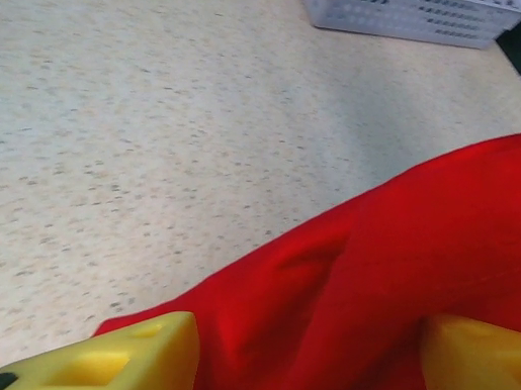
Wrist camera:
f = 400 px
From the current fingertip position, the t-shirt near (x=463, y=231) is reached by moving 0.034 m right, 0.025 m up and 0.005 m forward.
